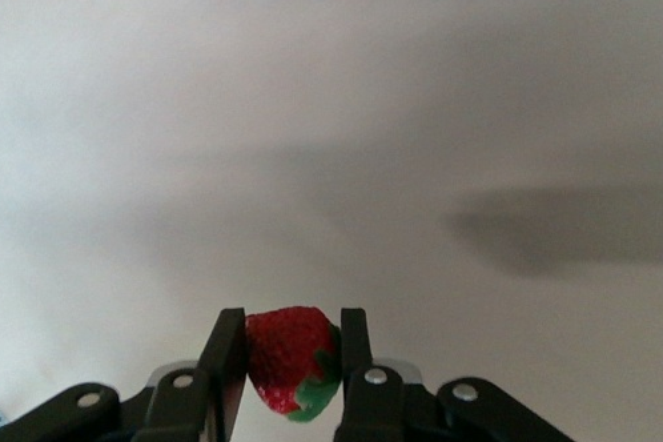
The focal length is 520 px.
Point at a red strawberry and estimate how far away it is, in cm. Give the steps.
Location: (292, 341)
Edges: (290, 308), (299, 421)
Apparent span = √((299 - 290)² + (421 - 308)²) = 113 px
Actual span ≈ 3.2 cm
Depth = focal length × actual span / apparent span = 520 × 3.2 / 113 = 14.7 cm
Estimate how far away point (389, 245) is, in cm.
23.4
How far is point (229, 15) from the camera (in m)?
0.216
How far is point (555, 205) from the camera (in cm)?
18.0
